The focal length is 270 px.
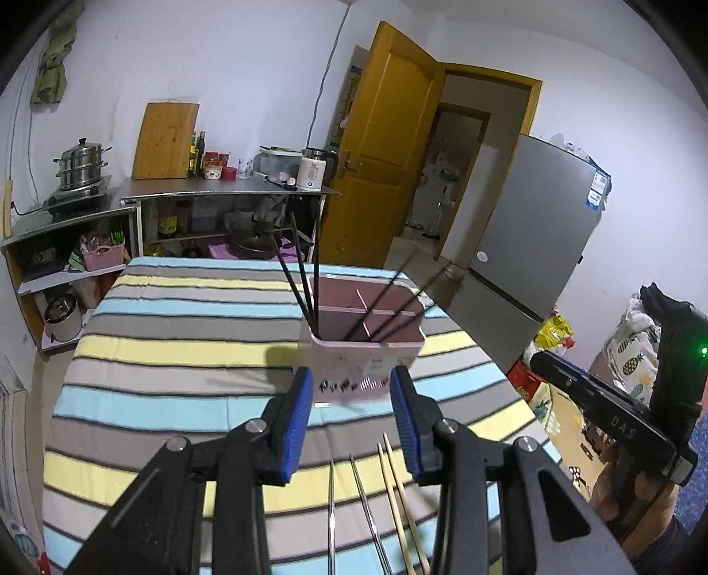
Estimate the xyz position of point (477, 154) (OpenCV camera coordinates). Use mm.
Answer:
(1467, -1730, 2548)

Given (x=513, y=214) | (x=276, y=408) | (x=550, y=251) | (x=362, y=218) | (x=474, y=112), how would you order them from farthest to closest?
(x=474, y=112), (x=362, y=218), (x=513, y=214), (x=550, y=251), (x=276, y=408)

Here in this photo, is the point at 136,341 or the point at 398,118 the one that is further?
the point at 398,118

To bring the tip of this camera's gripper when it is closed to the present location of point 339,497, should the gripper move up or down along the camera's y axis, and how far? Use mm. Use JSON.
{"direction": "down", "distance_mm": 172}

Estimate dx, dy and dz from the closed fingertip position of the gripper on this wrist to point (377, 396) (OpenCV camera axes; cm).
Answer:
(3.8, 9.5, 23.6)

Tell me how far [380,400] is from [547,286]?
1.09 meters

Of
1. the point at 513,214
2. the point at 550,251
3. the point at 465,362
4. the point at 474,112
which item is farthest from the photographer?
the point at 474,112

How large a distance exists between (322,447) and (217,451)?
251mm

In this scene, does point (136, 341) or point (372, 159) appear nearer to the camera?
point (136, 341)

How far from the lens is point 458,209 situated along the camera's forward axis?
116.37 inches

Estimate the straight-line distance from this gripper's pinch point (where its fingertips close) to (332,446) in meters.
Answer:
0.21

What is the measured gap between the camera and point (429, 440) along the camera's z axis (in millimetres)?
75

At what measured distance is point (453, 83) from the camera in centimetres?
241.0

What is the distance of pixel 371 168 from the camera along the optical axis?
5.578 feet

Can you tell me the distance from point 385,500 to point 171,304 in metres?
0.44

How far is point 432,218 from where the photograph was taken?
4043 mm

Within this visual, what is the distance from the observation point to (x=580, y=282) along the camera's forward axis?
126.1 cm

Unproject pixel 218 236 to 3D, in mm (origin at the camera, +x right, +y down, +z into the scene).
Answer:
(-764, -391, 1411)

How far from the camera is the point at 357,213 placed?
6.121 feet

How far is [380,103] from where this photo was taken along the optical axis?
4.585 feet

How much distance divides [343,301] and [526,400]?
1466 millimetres

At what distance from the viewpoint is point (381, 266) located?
8.167 ft

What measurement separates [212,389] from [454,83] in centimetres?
386.4

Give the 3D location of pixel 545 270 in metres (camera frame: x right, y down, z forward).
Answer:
(0.887, -0.153, 1.002)

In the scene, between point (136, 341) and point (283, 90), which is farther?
point (283, 90)

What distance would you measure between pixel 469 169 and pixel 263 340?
10.496 ft

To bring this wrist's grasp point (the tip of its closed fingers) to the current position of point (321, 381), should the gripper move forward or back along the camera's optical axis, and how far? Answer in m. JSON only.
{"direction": "forward", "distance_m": 0.190}
